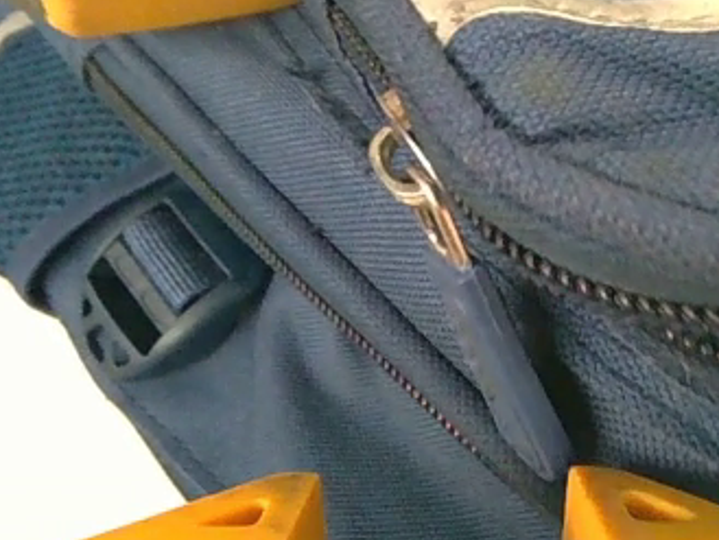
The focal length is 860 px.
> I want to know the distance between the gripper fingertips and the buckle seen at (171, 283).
That's about 9 centimetres.
